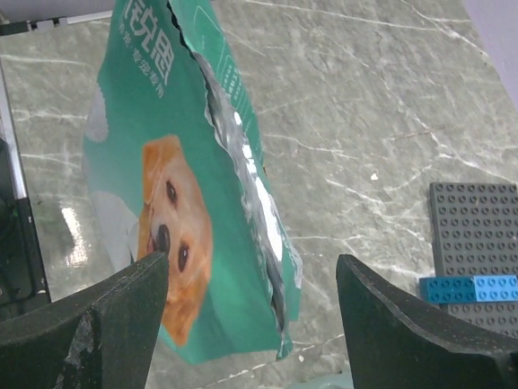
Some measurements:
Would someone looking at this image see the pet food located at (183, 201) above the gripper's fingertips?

Yes.

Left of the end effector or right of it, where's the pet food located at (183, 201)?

Left.

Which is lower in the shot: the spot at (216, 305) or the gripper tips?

The spot at (216, 305).

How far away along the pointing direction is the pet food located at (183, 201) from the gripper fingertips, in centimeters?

4.7 centimeters.

